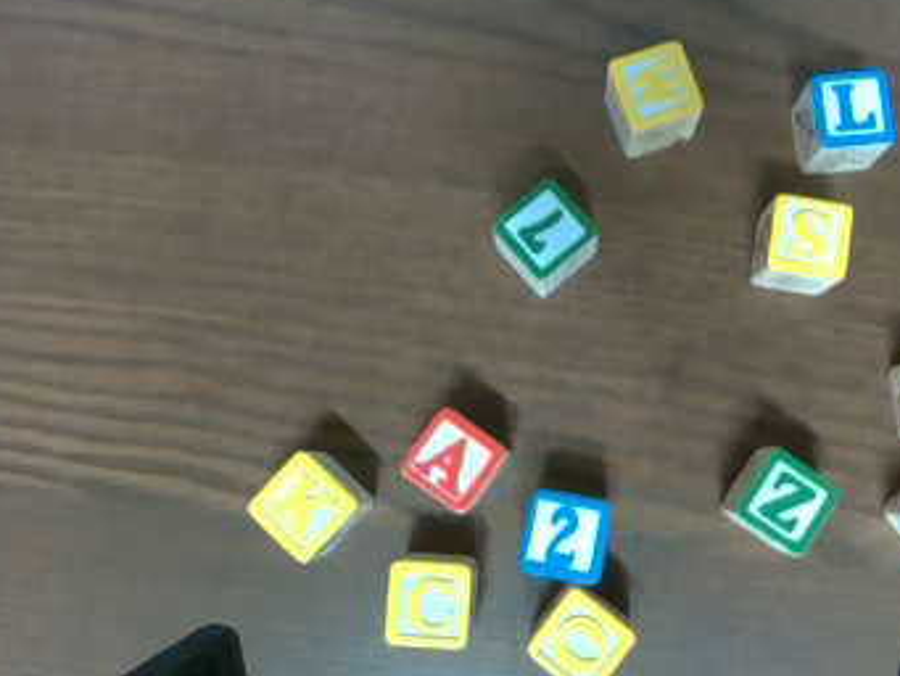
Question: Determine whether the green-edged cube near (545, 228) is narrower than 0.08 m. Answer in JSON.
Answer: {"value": true}

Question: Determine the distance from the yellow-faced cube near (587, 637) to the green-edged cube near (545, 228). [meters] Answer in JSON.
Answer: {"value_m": 0.152}

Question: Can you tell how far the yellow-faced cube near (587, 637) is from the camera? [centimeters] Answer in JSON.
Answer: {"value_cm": 30.9}

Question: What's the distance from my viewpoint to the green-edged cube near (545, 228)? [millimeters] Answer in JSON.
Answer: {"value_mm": 326}

